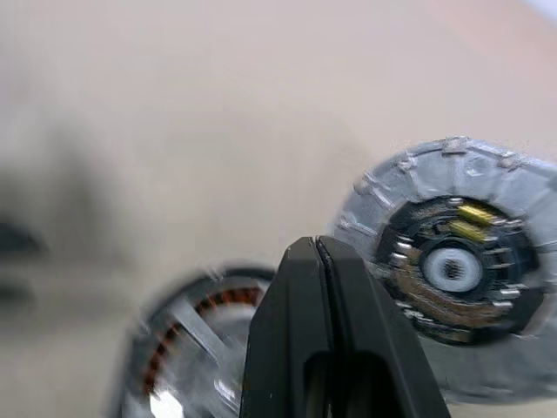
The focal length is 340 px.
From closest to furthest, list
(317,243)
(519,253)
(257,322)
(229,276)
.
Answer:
(257,322) < (317,243) < (519,253) < (229,276)

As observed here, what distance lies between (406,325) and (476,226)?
0.072 meters

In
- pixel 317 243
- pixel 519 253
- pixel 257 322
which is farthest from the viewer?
pixel 519 253

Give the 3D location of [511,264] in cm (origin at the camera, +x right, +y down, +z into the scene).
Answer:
(7.9, 1.9, 11.5)

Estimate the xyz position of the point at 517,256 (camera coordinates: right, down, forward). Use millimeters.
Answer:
(80, 16, 113)

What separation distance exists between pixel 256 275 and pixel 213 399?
0.049 meters

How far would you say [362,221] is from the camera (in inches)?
5.39

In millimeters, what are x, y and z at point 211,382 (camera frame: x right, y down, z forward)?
(-23, 63, 124)

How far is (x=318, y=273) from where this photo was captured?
0.075 meters

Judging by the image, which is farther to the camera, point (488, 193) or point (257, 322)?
point (488, 193)

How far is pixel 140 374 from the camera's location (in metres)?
0.120

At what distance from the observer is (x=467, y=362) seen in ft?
0.394

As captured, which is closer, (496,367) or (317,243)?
(317,243)

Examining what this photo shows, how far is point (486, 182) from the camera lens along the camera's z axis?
0.114 metres

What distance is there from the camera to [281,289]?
71 mm

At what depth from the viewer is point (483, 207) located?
0.116m

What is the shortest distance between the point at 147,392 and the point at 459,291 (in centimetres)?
11.6

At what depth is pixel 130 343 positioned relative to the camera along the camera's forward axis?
0.122 m

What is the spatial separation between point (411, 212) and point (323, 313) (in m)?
0.080

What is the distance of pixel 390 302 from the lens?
67mm

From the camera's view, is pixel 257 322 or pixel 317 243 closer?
pixel 257 322

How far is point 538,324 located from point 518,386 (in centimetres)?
2.2

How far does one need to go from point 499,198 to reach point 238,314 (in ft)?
0.340
